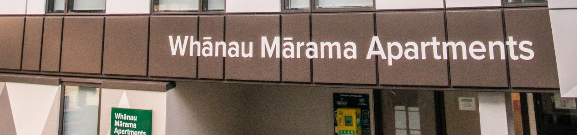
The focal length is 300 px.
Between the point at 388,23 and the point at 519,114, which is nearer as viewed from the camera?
the point at 388,23

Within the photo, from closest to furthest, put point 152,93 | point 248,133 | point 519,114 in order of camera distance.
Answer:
1. point 152,93
2. point 519,114
3. point 248,133

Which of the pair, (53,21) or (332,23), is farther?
(53,21)

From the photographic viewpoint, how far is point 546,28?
4.50m

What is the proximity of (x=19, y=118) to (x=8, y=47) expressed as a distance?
170 centimetres

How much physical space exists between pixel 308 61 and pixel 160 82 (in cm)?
302

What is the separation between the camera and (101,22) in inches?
250

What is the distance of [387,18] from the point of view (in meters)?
5.08

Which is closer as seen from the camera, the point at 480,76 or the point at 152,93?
the point at 480,76

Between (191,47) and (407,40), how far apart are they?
397 centimetres

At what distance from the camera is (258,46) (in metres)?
5.57

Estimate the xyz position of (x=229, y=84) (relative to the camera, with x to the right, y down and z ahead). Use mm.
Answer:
(-1628, 480, 8352)

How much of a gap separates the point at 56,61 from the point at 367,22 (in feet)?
21.6

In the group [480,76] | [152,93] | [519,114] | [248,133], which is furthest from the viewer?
[248,133]

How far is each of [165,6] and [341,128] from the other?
486 centimetres

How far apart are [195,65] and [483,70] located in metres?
4.98

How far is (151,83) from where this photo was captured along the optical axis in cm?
600

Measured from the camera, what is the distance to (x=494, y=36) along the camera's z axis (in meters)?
4.70

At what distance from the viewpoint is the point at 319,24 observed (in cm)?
535

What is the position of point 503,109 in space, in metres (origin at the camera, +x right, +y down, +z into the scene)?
(3.43, 0.67, 4.82)

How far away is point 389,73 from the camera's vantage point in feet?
16.5

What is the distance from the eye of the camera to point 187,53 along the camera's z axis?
232 inches

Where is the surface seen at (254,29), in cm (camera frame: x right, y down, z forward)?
(-62, -70, 561)
